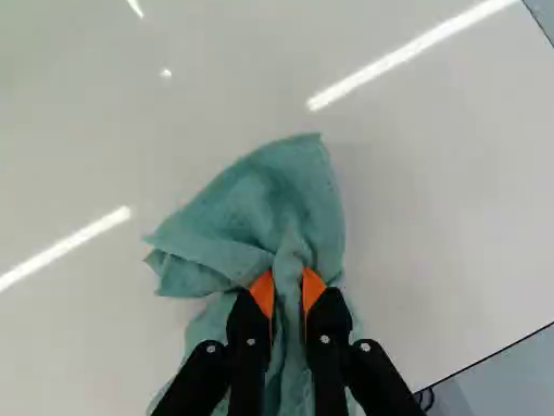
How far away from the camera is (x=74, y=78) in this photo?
257mm

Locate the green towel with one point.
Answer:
[276, 199]

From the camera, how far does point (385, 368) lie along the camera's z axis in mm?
102

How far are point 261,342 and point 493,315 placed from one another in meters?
0.196

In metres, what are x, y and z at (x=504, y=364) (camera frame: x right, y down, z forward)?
(0.810, 0.555, 0.823)

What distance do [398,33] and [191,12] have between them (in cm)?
17.8

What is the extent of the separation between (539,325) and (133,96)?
39.1cm

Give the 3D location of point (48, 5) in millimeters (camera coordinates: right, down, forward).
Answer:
(-222, -196, 270)

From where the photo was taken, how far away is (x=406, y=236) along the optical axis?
203 millimetres

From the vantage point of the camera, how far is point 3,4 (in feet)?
0.912

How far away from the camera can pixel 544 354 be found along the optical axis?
2.655ft

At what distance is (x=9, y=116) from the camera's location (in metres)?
0.262

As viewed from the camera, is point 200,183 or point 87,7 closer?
point 200,183

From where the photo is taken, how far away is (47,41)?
10.45 inches

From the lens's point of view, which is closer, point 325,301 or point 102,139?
point 325,301

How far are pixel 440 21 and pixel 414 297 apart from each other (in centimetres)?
22.4

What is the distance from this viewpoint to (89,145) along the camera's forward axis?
0.813 ft

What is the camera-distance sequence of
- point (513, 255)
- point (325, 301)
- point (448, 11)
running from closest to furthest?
point (325, 301)
point (513, 255)
point (448, 11)
